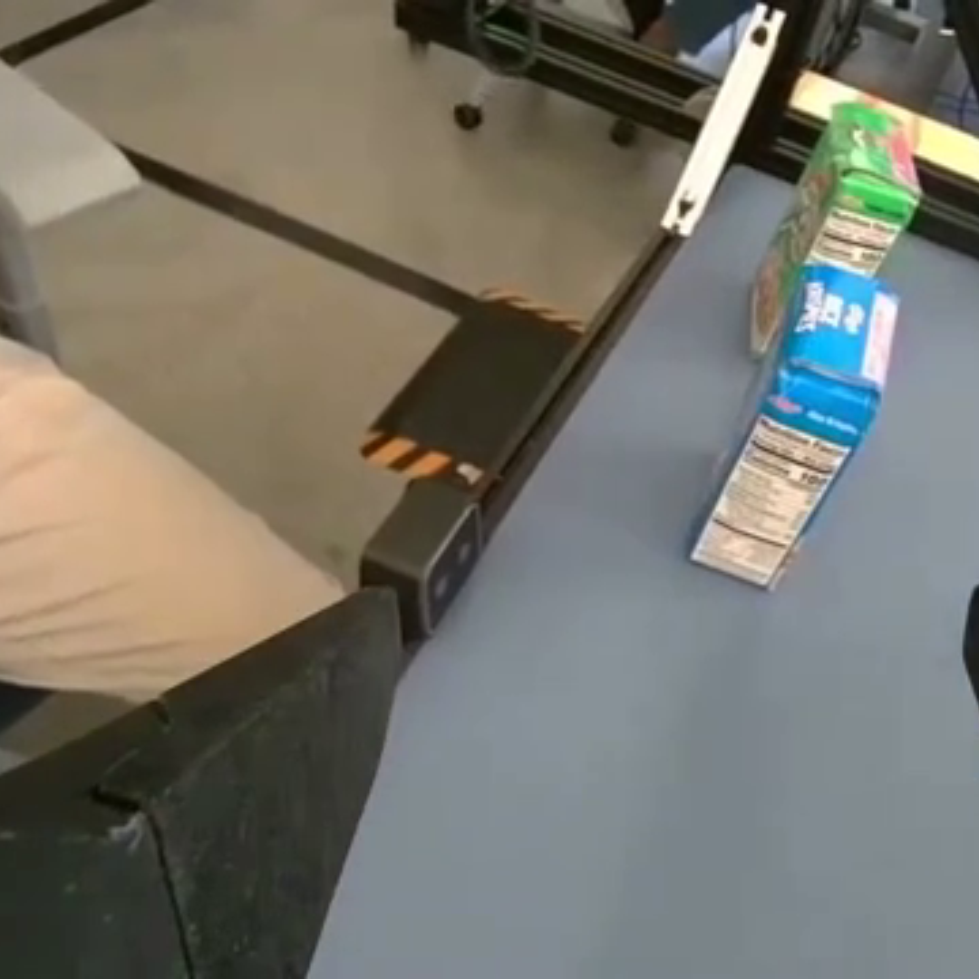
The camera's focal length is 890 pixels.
Find how much the green cereal box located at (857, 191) is above or below the end effector axis, per the wrist camera. Up by 0.042 m.
is the gripper right of the green cereal box No.
Determine the axial distance between the fingertips and the green cereal box. 0.341 m.
